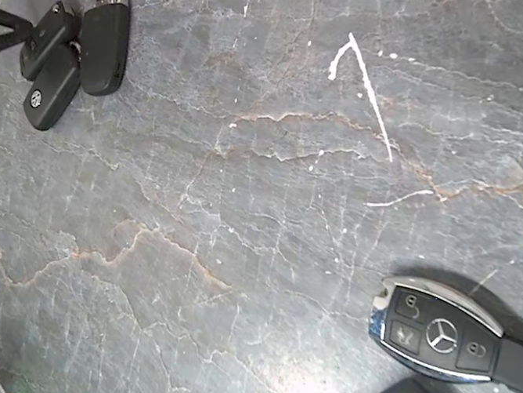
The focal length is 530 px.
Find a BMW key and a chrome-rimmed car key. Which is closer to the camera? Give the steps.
BMW key: pixel (109, 17), depth ≈ 37.8 cm
Chrome-rimmed car key: pixel (432, 328), depth ≈ 22.7 cm
Depths: 22.7 < 37.8
Closer to the camera: chrome-rimmed car key
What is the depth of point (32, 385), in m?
0.385
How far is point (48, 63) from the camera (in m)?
0.407
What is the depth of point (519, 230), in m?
0.228
